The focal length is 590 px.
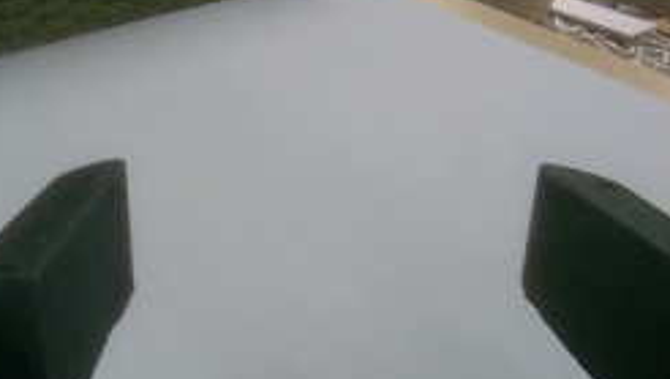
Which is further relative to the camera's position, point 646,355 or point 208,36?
point 208,36

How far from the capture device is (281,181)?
0.301 m

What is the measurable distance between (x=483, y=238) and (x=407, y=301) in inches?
2.28

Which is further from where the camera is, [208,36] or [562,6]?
[562,6]

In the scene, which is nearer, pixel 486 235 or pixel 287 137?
pixel 486 235

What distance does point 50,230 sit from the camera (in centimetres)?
7.3

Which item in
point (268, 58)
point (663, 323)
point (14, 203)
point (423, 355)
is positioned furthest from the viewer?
point (268, 58)

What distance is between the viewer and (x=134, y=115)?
0.330m

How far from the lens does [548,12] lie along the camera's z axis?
84.74 inches

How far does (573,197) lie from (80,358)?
0.076 meters

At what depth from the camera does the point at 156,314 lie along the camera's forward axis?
22.7cm

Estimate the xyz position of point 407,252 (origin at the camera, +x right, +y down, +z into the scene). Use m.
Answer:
(0.031, 0.028, 0.272)

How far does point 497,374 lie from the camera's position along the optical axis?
228 mm

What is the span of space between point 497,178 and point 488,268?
2.72 inches

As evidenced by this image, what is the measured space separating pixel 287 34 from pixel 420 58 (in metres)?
0.100

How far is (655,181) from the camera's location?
0.339 meters

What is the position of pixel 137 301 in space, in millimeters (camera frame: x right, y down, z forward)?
(-79, 44, 231)

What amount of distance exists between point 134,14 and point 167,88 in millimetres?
102

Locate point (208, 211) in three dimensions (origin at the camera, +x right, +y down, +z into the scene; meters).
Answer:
(-0.060, 0.010, 0.276)

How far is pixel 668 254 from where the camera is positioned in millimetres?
78

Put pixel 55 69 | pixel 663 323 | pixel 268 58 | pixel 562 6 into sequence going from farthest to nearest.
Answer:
pixel 562 6 → pixel 268 58 → pixel 55 69 → pixel 663 323

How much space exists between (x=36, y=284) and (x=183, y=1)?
0.423 m

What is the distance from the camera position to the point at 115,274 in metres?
0.092
